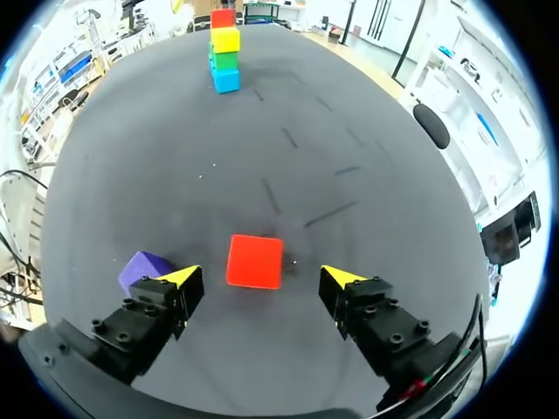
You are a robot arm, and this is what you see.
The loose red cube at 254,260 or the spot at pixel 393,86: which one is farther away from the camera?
The spot at pixel 393,86.
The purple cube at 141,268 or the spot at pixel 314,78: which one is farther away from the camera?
The spot at pixel 314,78.
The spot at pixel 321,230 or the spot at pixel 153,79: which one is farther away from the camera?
The spot at pixel 153,79.
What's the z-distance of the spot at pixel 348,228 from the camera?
14.6 cm.
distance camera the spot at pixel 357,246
14.0 cm.
